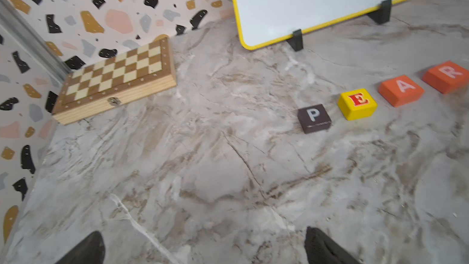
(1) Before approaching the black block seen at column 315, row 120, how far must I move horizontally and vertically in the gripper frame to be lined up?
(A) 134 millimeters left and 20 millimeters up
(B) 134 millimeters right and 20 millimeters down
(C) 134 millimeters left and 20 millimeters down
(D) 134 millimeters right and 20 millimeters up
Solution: (B)
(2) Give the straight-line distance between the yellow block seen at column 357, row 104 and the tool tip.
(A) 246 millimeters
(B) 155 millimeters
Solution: (A)
